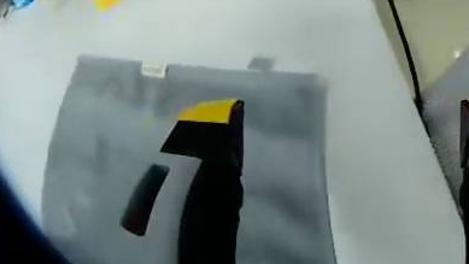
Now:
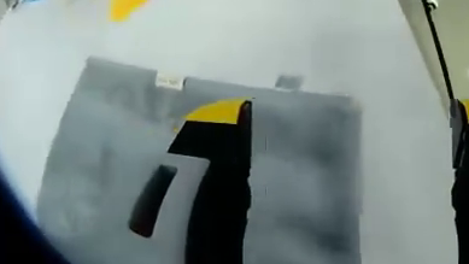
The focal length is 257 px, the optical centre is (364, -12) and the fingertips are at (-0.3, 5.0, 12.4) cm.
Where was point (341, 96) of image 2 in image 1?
[308, 74]
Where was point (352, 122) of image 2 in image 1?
[319, 98]
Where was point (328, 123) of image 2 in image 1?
[296, 100]
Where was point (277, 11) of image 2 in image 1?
out of view
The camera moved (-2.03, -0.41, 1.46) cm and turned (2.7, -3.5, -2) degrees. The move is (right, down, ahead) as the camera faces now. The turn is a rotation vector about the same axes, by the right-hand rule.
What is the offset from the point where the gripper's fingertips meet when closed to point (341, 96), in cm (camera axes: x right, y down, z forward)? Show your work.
Match in image 1: (308, 74)
Lens distortion: too large to triangulate
Estimated depth: about 20.6 cm
Right of the camera: about -2.0 cm
Down from the camera: about 9.3 cm
From the fingertips = (right, down, depth) - fingertips = (-2.0, 9.3, 20.6) - (-0.3, 5.0, 12.4) = (-1.7, 4.3, 8.2) cm
Between the fingers? no
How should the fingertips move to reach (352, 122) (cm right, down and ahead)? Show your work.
Match in image 1: (319, 98)
Lens distortion: too large to triangulate
Estimated depth: about 18.6 cm
Right of the camera: about -0.9 cm
Down from the camera: about 10.8 cm
From the fingertips = (right, down, depth) - fingertips = (-0.9, 10.8, 18.6) - (-0.3, 5.0, 12.4) = (-0.6, 5.8, 6.2) cm
Between the fingers? no
